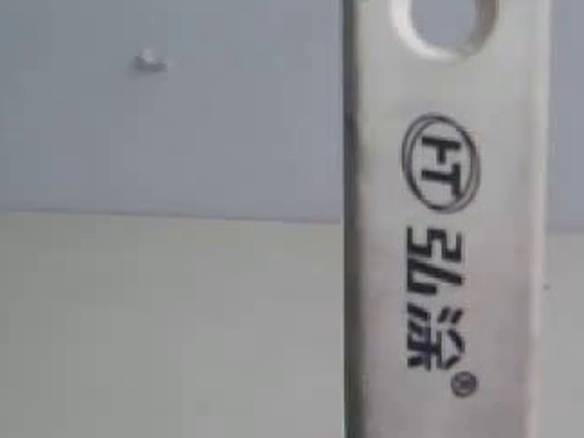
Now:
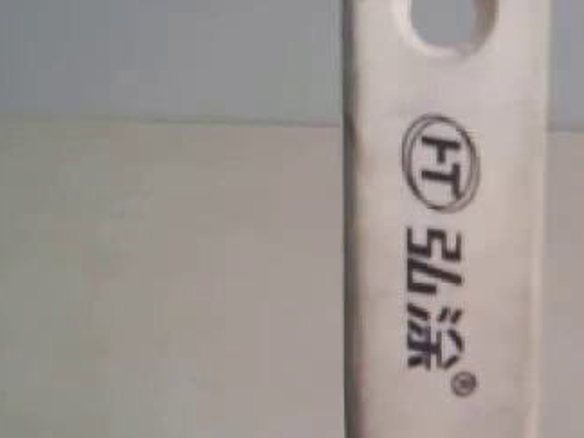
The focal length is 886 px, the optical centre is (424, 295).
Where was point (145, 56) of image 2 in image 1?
[23, 154]
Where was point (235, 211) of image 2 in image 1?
[96, 284]
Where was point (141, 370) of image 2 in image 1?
[3, 410]
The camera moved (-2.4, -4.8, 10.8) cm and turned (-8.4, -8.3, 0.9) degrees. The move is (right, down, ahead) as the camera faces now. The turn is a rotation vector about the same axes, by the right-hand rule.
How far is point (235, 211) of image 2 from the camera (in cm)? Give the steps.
Match in image 1: (96, 284)
Lens distortion: small
Without the rotation = (96, 284) rotated by (8.4, 8.3, -0.9) degrees = (232, 160)
Shift in y = 160 - 211 = -51 px
Pixels from centre = 160 - 295 = -135 px
Depth = (focal length * move down - pixels from centre * move ahead) / shift = (886 * (-4.8) - (-135) * 10.8) / (-51) = (-4252.8 - (-1458)) / (-51) = -2794.8 / (-51) = 54.8 cm
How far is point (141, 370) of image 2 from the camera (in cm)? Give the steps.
Match in image 1: (3, 410)
Lens distortion: small
Without the rotation = (3, 410) rotated by (8.4, 8.3, -0.9) degrees = (155, 282)
Shift in y = 282 - 370 = -88 px
Pixels from centre = 282 - 295 = -13 px
Depth = (focal length * move down - pixels from centre * move ahead) / shift = (886 * (-4.8) - (-13) * 10.8) / (-88) = (-4252.8 - (-140.4)) / (-88) = -4112.4 / (-88) = 46.7 cm
